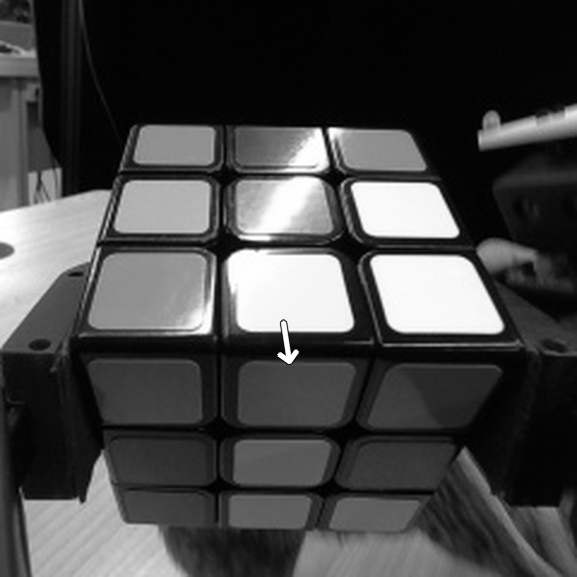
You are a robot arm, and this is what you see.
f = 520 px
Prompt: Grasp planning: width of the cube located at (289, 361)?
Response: 6.1 centimeters

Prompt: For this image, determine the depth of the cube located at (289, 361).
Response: 7.1 centimeters

